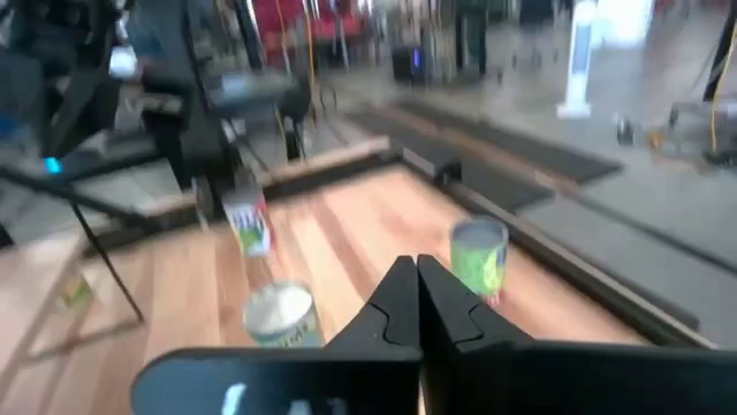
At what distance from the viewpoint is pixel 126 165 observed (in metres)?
1.020

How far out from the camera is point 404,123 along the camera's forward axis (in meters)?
4.066

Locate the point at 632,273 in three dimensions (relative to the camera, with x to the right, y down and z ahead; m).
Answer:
(1.192, 0.284, 1.692)

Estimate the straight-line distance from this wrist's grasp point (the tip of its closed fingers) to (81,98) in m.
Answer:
0.310

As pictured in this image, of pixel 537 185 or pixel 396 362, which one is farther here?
pixel 537 185

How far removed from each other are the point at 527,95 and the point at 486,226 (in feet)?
14.222

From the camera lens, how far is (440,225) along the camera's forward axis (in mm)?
604

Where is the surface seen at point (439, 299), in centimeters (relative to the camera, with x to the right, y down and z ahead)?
(1.4, 1.8, 7.7)

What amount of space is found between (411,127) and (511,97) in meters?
1.291

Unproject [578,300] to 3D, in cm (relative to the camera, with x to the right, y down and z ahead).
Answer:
(23.7, 10.2, 42.5)

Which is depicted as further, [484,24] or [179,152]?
[484,24]

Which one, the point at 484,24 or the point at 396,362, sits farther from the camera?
the point at 484,24

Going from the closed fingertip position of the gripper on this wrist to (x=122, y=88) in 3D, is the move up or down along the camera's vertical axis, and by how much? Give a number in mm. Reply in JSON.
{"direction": "up", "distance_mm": 124}

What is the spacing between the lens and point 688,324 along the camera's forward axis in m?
0.379

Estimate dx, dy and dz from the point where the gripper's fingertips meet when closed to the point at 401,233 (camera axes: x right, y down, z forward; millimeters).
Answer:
(37, 17, 490)

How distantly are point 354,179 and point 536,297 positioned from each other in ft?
1.544

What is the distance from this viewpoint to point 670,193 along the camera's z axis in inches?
87.45

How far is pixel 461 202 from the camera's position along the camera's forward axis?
645 millimetres

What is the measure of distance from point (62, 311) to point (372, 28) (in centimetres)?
489.8

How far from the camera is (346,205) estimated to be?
2.327 ft

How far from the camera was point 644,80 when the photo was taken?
4087 mm

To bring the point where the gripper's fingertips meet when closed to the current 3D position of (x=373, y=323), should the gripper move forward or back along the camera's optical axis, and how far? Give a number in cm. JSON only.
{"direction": "back", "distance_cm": 4.3}

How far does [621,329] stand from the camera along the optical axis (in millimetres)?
383

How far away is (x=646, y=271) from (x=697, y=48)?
4.501 metres

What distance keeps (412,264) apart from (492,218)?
51.1cm

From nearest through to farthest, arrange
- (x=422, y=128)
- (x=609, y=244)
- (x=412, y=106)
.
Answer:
(x=609, y=244) → (x=422, y=128) → (x=412, y=106)

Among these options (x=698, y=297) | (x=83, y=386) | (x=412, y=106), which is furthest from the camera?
(x=412, y=106)
